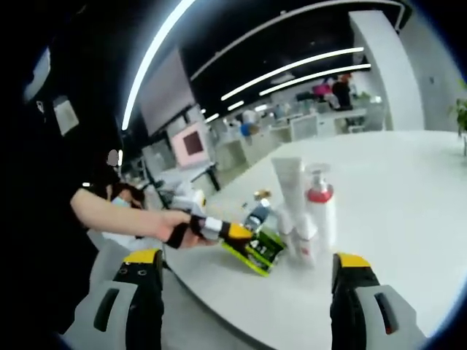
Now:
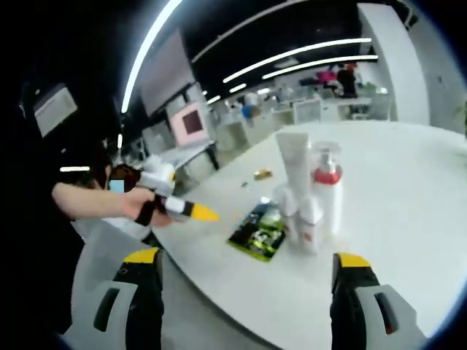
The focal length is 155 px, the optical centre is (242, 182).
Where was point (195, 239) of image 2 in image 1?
[199, 257]
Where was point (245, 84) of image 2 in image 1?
[243, 102]
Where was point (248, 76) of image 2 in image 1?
[245, 93]
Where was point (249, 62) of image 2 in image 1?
[247, 79]
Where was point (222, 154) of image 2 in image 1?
[222, 174]
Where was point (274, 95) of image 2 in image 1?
[272, 112]
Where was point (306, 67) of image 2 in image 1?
[302, 81]
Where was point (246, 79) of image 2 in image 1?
[243, 96]
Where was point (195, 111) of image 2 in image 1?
[196, 133]
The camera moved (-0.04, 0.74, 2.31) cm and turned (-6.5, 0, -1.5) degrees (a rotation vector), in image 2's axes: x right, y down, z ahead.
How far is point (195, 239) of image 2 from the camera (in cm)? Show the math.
Match in image 1: (199, 257)
Lens distortion: too large to triangulate
Estimated depth ≈ 35.9 cm
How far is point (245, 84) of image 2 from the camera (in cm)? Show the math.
Match in image 1: (243, 102)
Lens distortion: too large to triangulate
Estimated depth ≈ 408.0 cm
